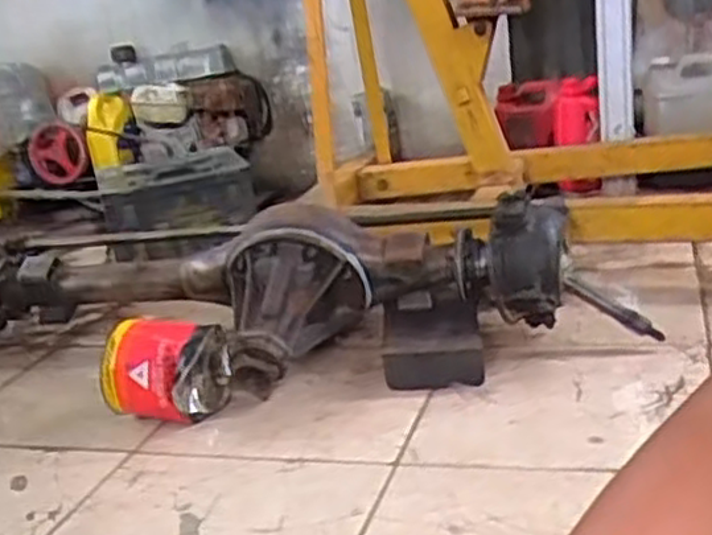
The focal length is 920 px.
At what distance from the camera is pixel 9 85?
248.5 centimetres

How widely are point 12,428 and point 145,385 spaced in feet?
0.872

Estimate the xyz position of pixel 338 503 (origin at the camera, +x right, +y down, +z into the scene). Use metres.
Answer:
(-0.022, 0.296, 1.144)

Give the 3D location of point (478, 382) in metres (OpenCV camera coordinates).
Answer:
(0.190, 0.178, 1.418)

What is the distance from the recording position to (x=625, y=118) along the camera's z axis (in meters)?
2.217

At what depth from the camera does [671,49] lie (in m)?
2.336

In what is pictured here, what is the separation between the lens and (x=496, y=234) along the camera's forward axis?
1414 mm

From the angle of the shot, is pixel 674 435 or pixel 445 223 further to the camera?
pixel 445 223

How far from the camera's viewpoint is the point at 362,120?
2.616m

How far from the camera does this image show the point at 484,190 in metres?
2.003

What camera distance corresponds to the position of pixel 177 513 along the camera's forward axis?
1.168 metres

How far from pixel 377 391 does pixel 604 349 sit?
1.233 ft

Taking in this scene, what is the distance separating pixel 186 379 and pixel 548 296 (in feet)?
1.921

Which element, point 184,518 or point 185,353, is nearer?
point 184,518

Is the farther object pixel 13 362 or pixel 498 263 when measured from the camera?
pixel 13 362

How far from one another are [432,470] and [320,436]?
8.27 inches

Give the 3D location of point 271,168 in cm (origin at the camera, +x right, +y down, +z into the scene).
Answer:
(-25.7, -30.1, 278.6)

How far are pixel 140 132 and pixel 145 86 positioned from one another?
13.6 cm

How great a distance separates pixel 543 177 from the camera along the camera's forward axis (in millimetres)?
2137

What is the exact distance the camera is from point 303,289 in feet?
4.935

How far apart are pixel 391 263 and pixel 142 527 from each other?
0.629 metres

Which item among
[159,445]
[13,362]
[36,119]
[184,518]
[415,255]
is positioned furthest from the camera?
[36,119]

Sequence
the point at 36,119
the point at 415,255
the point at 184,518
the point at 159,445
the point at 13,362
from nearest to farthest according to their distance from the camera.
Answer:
the point at 184,518 → the point at 159,445 → the point at 415,255 → the point at 13,362 → the point at 36,119
